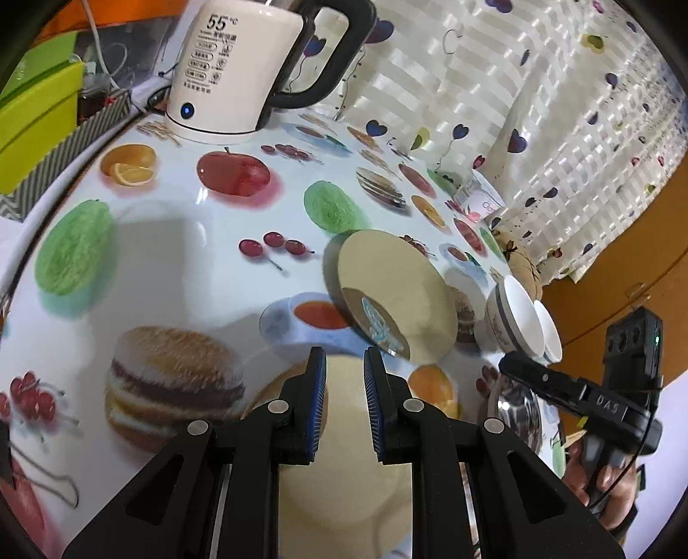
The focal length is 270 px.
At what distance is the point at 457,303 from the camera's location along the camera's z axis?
324 millimetres

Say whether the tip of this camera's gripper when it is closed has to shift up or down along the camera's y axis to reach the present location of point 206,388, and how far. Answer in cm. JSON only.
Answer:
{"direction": "down", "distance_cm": 2.6}

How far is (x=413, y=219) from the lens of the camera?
38.0 centimetres

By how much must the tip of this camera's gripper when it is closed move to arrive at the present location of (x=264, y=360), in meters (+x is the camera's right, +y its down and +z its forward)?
(-0.052, 0.013, 0.037)

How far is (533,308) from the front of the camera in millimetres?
301

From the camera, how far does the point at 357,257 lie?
0.243 m

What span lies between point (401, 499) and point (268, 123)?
480 millimetres

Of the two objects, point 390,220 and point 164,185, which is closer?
point 164,185

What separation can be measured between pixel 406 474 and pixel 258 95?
393mm

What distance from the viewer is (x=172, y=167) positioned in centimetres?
20.4

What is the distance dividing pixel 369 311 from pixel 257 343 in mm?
95

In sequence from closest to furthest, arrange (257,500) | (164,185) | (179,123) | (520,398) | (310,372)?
(257,500) → (310,372) → (164,185) → (179,123) → (520,398)

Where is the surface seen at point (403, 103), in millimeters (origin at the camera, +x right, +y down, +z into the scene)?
(122, -367, 421)

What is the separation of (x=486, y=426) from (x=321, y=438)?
0.119m

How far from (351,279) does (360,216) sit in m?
0.117

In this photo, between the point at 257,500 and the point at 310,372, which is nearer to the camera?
the point at 257,500

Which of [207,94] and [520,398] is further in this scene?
[520,398]

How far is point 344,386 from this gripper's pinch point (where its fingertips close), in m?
0.055

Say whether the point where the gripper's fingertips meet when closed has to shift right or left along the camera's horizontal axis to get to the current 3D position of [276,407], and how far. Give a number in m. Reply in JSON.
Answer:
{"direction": "left", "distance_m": 0.021}

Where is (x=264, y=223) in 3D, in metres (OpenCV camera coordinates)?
(-0.071, -0.059, 0.228)

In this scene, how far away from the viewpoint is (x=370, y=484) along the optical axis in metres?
0.148

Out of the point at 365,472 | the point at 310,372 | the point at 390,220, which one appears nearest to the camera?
the point at 310,372

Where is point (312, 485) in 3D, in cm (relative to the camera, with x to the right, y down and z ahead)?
(-1.8, 12.4, 13.2)

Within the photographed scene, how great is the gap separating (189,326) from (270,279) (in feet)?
0.244

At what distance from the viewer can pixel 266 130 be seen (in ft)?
1.053

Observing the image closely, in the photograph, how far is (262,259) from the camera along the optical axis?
0.684 ft

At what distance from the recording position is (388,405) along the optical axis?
80 mm
